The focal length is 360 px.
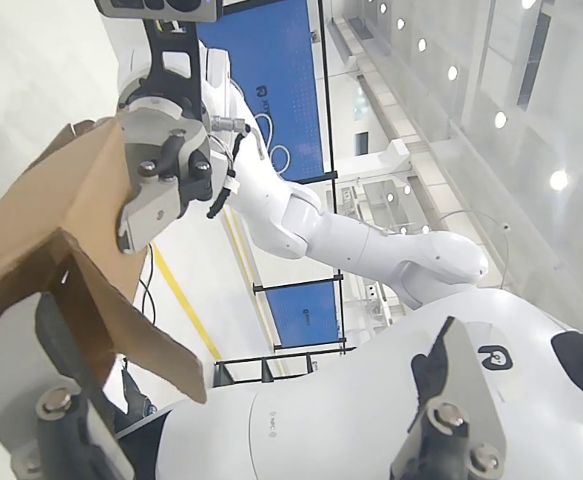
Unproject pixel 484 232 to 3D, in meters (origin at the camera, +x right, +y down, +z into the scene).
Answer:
(2.637, -0.097, 5.113)

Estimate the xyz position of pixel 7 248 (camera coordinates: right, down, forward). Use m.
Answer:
(-0.089, 0.002, 0.103)

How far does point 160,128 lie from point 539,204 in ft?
17.381

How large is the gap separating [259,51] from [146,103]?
9.608ft

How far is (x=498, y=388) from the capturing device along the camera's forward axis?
0.360m

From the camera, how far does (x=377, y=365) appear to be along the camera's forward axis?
18.24 inches

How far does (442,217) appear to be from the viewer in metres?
5.500

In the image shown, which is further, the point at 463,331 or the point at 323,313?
the point at 323,313

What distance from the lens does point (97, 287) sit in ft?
0.395

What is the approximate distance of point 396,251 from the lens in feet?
1.992

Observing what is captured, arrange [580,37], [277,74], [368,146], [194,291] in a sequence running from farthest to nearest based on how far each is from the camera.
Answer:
[368,146], [580,37], [277,74], [194,291]

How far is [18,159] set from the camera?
356 millimetres

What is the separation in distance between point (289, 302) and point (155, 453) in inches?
138.46

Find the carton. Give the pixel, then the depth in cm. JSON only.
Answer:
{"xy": [22, 240], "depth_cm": 10.6}

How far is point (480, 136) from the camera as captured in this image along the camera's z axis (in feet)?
17.423

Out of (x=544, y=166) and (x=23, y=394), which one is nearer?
(x=23, y=394)

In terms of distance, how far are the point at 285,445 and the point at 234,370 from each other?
2.569 m

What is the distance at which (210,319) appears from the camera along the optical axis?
2778mm
